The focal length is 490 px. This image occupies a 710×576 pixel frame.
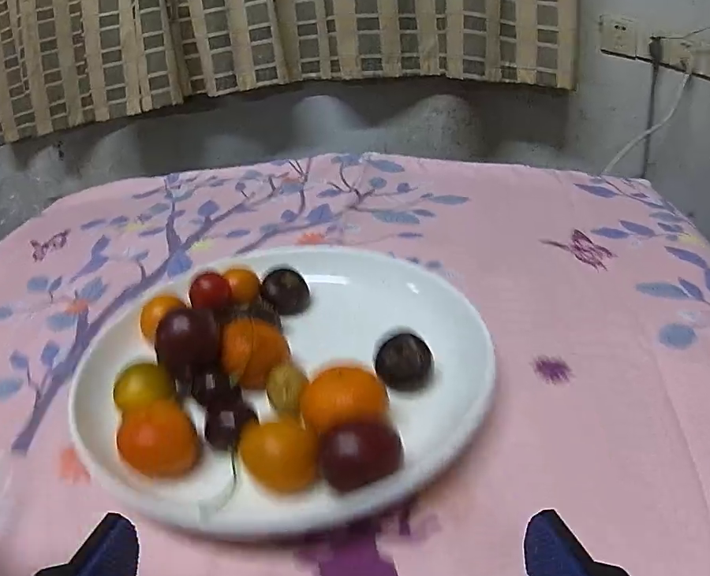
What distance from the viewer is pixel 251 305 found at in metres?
0.33

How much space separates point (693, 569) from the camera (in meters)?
0.16

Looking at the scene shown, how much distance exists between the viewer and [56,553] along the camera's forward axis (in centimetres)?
18.9

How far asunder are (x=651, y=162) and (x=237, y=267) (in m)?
1.02

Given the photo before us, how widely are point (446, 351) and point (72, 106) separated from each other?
115.9cm

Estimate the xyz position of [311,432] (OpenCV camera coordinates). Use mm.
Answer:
(-20, 67, 216)

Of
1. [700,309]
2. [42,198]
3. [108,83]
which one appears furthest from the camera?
[42,198]

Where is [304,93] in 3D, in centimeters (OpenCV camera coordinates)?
(-10.5, -44.1, 102.5)

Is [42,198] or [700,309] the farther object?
[42,198]

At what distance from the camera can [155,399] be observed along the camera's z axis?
0.25 metres

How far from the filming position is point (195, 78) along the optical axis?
3.029 ft

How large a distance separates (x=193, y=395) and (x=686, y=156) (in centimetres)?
117.5

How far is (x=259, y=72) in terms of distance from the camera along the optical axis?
2.938ft

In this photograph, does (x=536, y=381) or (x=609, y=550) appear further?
(x=536, y=381)

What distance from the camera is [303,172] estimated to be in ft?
2.01

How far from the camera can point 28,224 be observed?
59.8 cm

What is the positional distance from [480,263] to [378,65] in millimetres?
660
